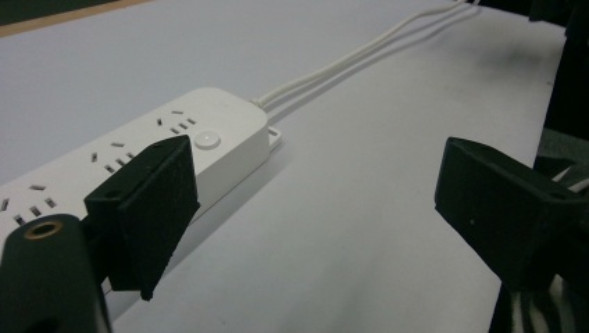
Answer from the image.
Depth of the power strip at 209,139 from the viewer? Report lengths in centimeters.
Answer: 17.9
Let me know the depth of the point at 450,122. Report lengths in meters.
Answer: 0.258
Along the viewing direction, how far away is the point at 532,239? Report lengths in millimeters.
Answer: 67
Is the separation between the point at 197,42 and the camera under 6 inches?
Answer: no
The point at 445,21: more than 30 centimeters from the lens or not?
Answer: yes
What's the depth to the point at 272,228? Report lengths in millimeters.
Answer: 175
